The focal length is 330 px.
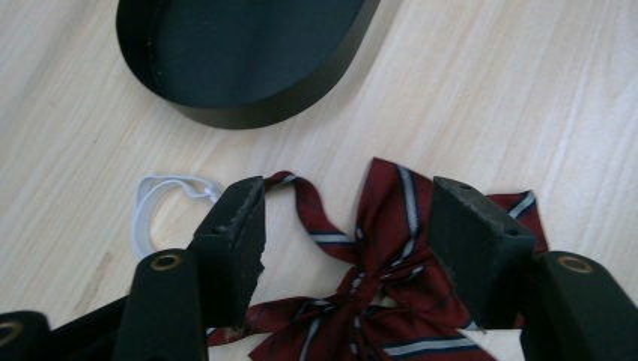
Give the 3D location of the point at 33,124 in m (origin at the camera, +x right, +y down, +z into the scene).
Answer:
(-0.208, -0.041, 0.236)

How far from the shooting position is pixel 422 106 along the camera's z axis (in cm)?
18.4

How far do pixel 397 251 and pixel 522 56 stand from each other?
0.130 metres

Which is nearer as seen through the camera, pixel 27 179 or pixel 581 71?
pixel 581 71

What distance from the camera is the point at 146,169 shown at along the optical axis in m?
0.209

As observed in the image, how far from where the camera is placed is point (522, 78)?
0.177 meters

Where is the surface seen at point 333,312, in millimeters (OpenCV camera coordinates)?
(7, 62, 153)

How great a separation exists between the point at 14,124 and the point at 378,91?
0.868 feet

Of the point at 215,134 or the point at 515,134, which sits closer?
the point at 515,134

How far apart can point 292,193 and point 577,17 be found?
186 mm

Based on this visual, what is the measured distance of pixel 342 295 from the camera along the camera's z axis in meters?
0.156

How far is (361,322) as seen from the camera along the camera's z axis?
0.151m

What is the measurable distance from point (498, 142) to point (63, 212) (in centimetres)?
26.9

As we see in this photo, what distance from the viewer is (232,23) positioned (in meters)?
0.220

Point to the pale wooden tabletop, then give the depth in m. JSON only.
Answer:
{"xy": [525, 91], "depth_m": 0.176}

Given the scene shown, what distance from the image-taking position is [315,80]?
0.580ft

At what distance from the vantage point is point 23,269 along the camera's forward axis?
209 mm

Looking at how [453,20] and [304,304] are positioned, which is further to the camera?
[453,20]

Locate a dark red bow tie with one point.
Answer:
(391,294)
